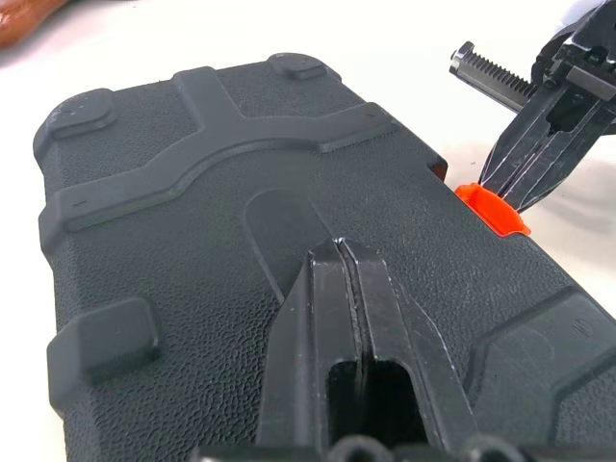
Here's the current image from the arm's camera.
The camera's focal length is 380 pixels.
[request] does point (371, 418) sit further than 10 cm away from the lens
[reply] No.
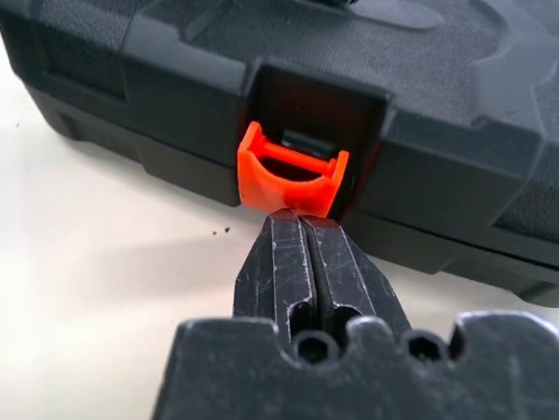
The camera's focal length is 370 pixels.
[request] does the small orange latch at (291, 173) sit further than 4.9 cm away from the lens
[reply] Yes.
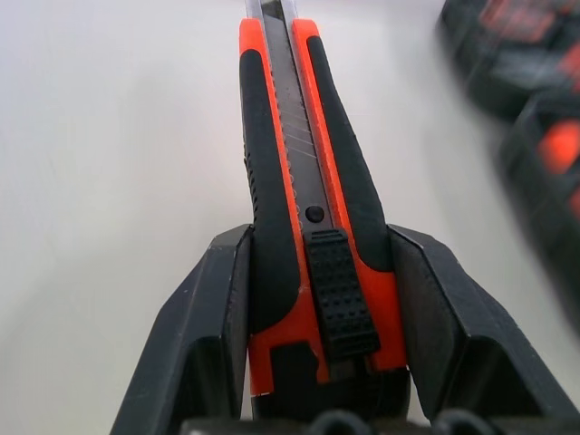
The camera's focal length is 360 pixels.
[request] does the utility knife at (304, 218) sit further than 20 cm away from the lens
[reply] No.
